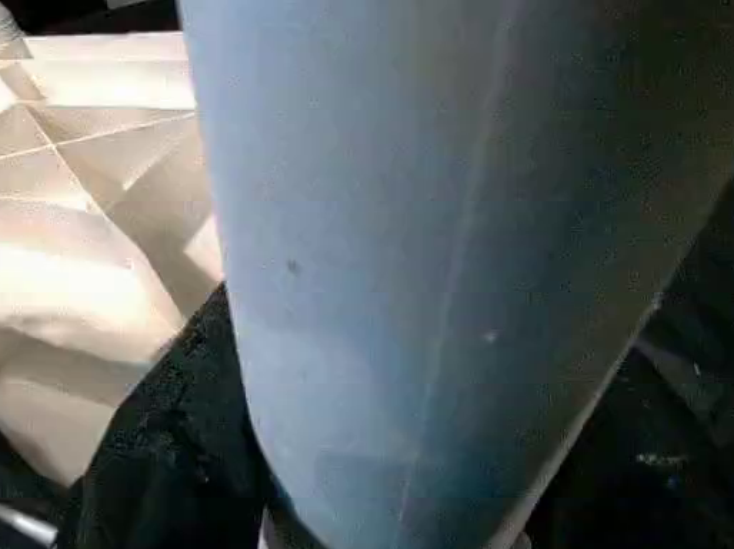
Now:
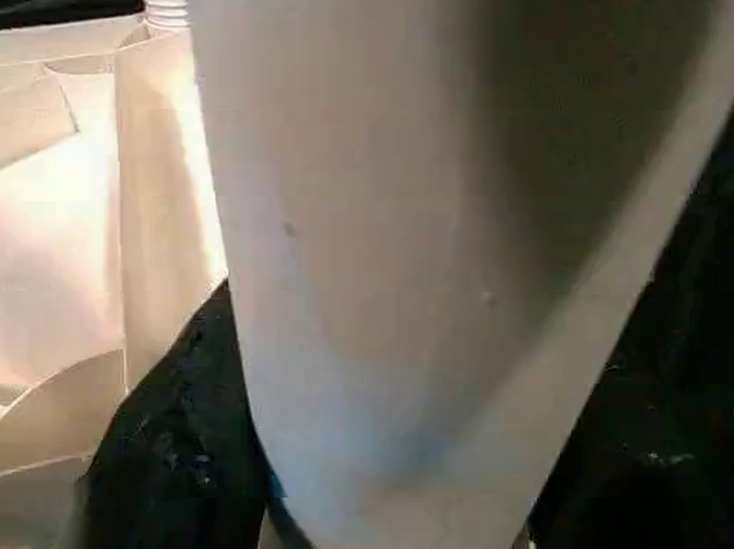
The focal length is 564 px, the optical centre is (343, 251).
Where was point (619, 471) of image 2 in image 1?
on the gripper
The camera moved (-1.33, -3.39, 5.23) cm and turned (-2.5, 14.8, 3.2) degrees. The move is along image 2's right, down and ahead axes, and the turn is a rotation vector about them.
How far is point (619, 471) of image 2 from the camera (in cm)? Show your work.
Same point in image 1: it moves with the camera, so can't triangulate
Estimated depth ≈ 6.4 cm
